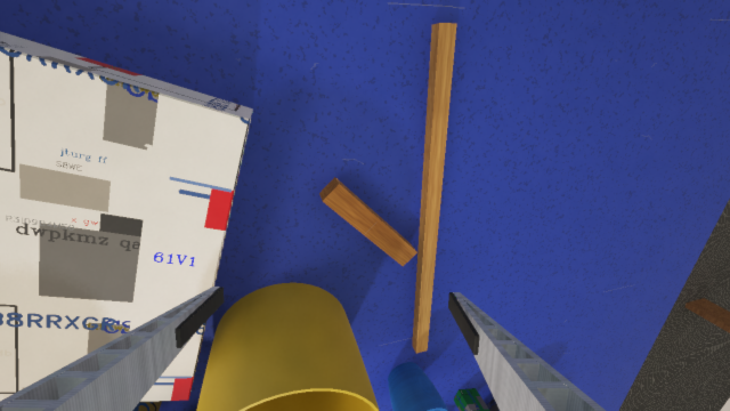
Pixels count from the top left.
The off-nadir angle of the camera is 29 deg.
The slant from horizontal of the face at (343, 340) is 88 deg.
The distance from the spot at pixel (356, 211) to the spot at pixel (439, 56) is 12 centimeters.
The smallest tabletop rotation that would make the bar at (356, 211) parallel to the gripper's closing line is 45 deg.
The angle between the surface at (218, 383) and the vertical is 1 deg.
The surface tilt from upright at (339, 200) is 90 deg.
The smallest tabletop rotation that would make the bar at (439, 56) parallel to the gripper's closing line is 87 deg.
